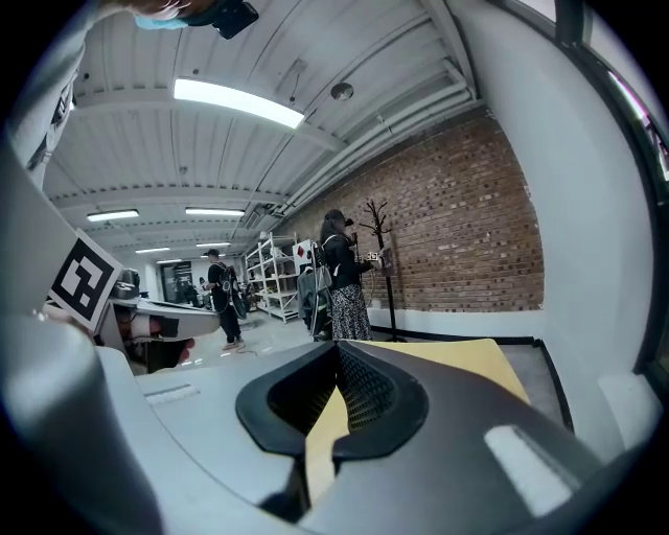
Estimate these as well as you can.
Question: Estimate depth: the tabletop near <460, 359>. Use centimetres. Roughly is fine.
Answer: I'd estimate 34 centimetres.

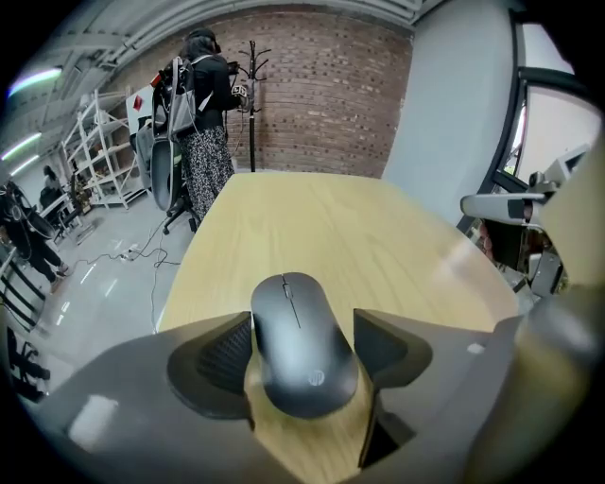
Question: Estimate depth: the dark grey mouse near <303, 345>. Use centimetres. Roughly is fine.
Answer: I'd estimate 7 centimetres.

